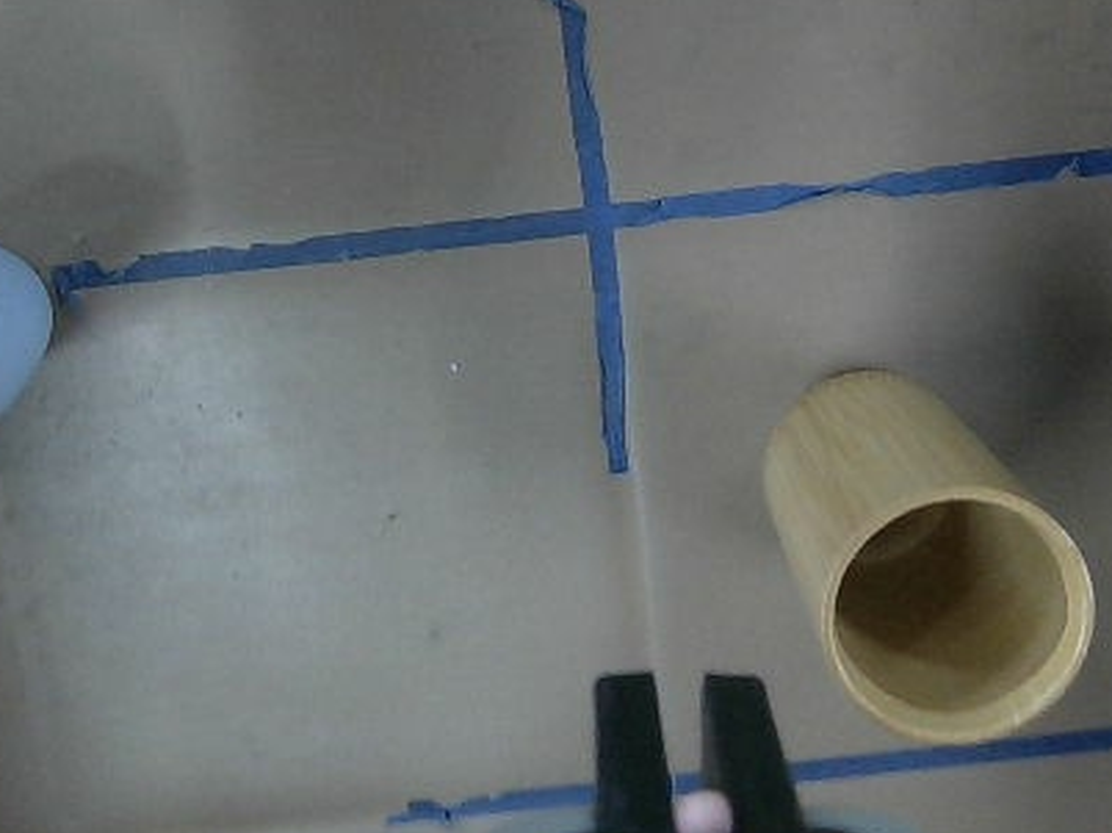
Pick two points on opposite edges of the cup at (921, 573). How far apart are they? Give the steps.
Actual size ≈ 13.8 cm
Edges: (781, 424), (1046, 707)
Apparent size = √((1046 - 781)² + (707 - 424)²) = 388 px
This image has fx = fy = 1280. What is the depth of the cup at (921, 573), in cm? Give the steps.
Depth = focal length · actual size / apparent size = 1280 · 13.8 / 388 = 45.5 cm
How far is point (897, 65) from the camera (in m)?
0.469
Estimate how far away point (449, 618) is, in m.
0.514
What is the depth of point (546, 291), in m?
0.486
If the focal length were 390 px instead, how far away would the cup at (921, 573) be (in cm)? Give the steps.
Depth = focal length · actual size / apparent size = 390 · 13.8 / 388 = 13.9 cm
